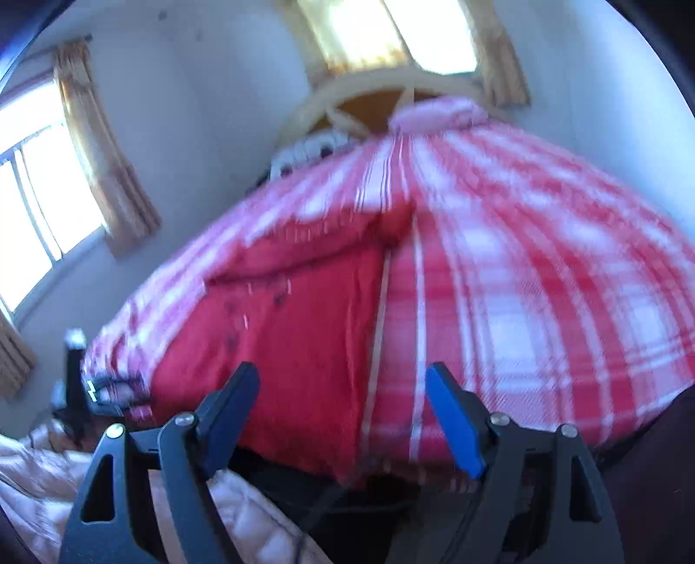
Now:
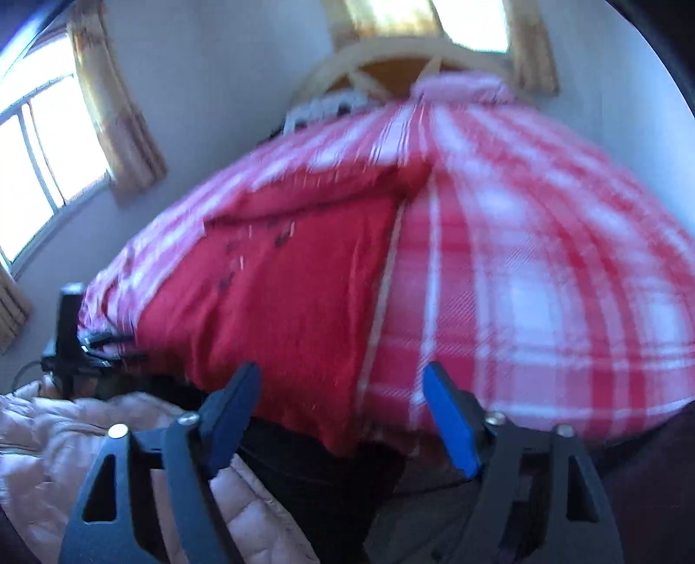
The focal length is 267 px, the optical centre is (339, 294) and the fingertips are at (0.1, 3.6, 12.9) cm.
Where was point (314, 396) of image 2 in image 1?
[324, 441]
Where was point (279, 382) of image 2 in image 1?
[291, 430]
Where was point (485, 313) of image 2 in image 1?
[470, 352]
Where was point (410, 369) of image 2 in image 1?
[407, 411]
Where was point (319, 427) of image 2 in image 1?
[331, 467]
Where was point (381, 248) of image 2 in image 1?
[372, 301]
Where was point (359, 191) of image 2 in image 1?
[348, 243]
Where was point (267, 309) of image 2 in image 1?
[273, 367]
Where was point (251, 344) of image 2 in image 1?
[263, 398]
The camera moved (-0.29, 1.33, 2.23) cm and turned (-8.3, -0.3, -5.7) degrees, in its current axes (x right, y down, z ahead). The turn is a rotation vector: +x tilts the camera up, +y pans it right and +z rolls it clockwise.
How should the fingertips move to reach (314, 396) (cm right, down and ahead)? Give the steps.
In image 1: (324, 441)
Lens distortion: too large to triangulate
Depth by eye ≈ 16.1 cm
Right of the camera ≈ -1.6 cm
Down from the camera ≈ 6.5 cm
From the fingertips = (right, down, depth) - fingertips = (-1.6, 6.5, 16.1) - (0.1, 3.6, 12.9) = (-1.7, 2.9, 3.2) cm
If I closed now, would that point be between the fingertips? no
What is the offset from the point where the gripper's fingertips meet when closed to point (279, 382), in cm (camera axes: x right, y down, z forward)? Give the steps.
In image 1: (291, 430)
Lens distortion: too large to triangulate
Depth by eye ≈ 17.5 cm
Right of the camera ≈ -4.1 cm
Down from the camera ≈ 6.1 cm
From the fingertips = (right, down, depth) - fingertips = (-4.1, 6.1, 17.5) - (0.1, 3.6, 12.9) = (-4.2, 2.5, 4.6) cm
If I closed now, would that point be between the fingertips? no
